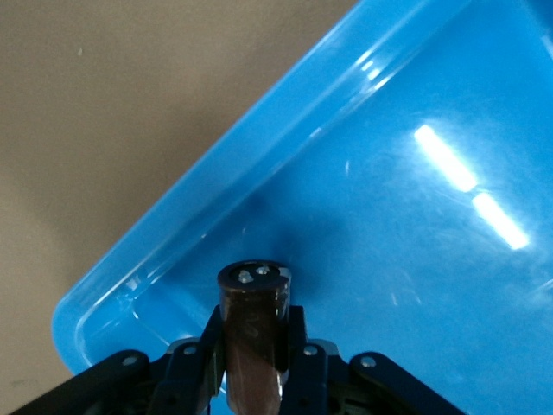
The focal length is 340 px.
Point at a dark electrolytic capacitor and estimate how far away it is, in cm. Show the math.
Pixel: (253, 324)
Opposite edges: (224, 337), (287, 337)
Size in the image = 287 - 224 = 63 px
Physical size: about 2.5 cm
Depth = focal length * physical size / size in the image = 340 * 2.5 / 63 = 13.5 cm
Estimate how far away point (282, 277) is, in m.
0.133
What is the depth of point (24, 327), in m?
0.192
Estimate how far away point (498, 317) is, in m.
0.156
